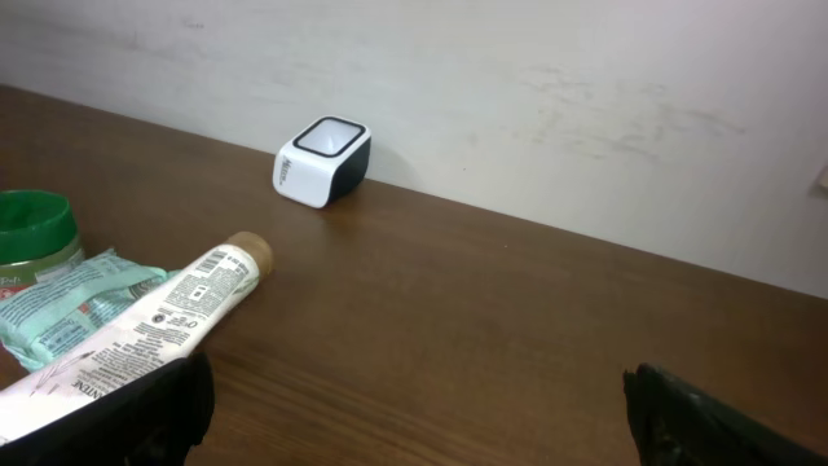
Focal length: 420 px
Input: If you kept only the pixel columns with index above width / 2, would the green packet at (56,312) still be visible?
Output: no
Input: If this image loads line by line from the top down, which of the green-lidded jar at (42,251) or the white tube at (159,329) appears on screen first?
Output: the green-lidded jar
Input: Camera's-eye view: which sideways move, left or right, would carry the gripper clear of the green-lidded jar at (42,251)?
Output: right
